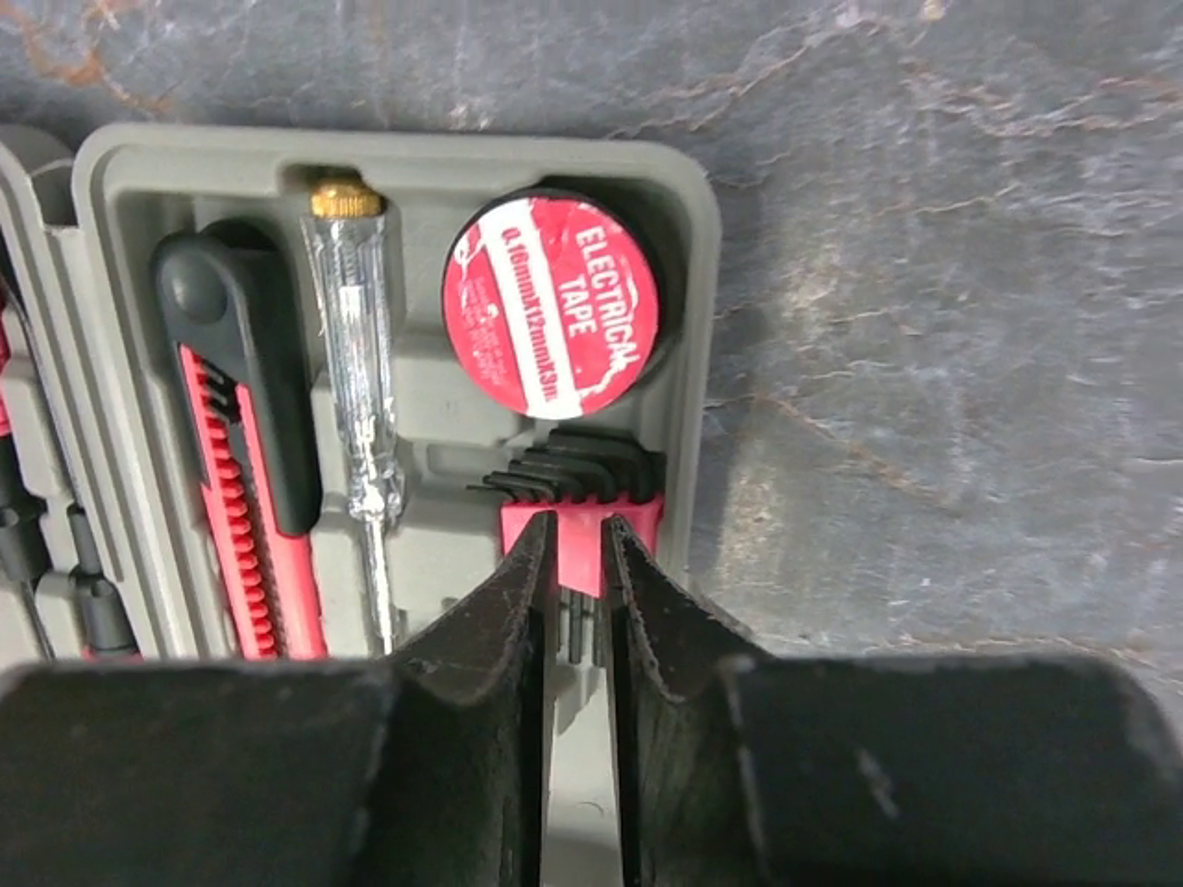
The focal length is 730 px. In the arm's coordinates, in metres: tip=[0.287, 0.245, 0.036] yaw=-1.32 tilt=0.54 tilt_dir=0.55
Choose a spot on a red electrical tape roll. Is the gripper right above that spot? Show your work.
Red electrical tape roll: at (555, 305)
Where the gripper would land: (582, 518)
Offset right in the image ≈ -0.004 m
Offset up in the image ≈ 0.046 m
Image right, in the arm's axes = (cos(yaw), sin(yaw)) = (cos(-1.32), sin(-1.32)) = (0.248, -0.969)
Image up, in the arm's axes = (-sin(yaw), cos(yaw)) = (0.969, 0.248)
Move = offset right × image right + offset up × image up = -0.004 × (0.248, -0.969) + 0.046 × (0.969, 0.248) = (0.044, 0.015) m
New position = tip + move = (0.287, 0.245) + (0.044, 0.015) = (0.331, 0.260) m
Length of the move = √(0.044² + 0.015²) = 0.046 m
Lined up (within 0.02 m)? 0.046 ≥ 0.02, so no
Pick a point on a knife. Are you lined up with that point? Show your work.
Knife: at (231, 444)
Where the gripper would land: (582, 518)
Offset right in the image ≈ -0.078 m
Offset up in the image ≈ 0.014 m
Image right, in the arm's axes = (cos(yaw), sin(yaw)) = (cos(-1.32), sin(-1.32)) = (0.248, -0.969)
Image up, in the arm's axes = (-sin(yaw), cos(yaw)) = (0.969, 0.248)
Move = offset right × image right + offset up × image up = -0.078 × (0.248, -0.969) + 0.014 × (0.969, 0.248) = (-0.006, 0.079) m
New position = tip + move = (0.287, 0.245) + (-0.006, 0.079) = (0.281, 0.324) m
Length of the move = √((-0.006)² + 0.079²) = 0.079 m
Lined up (within 0.02 m)? 0.079 ≥ 0.02, so no
